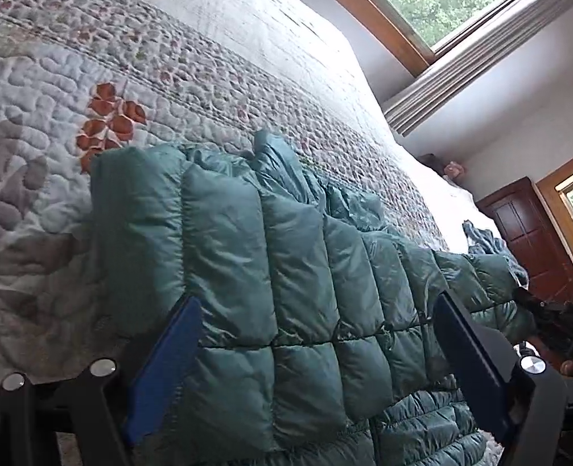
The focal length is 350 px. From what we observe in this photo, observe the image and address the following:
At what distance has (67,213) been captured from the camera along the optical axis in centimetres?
19.3

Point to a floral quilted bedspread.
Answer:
(5, 131)

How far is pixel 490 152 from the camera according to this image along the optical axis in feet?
8.824

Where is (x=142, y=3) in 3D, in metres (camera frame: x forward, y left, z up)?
(0.358, 0.198, 0.292)

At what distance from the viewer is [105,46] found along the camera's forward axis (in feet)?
0.926

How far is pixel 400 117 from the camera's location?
2203mm

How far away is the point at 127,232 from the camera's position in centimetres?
16.4

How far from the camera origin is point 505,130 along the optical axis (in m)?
2.582

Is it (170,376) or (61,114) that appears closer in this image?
(170,376)

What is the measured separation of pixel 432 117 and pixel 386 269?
8.099 ft

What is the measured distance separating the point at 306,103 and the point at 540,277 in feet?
7.890

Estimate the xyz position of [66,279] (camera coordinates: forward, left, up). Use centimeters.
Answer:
(17.6, 13.0, -3.0)

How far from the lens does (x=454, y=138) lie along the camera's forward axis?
2.592 metres

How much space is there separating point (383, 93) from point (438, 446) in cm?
232.7

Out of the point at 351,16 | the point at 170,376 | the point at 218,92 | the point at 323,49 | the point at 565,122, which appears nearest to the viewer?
the point at 170,376

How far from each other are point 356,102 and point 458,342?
72.5cm

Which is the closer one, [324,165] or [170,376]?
[170,376]

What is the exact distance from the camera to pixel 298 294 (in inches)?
8.46
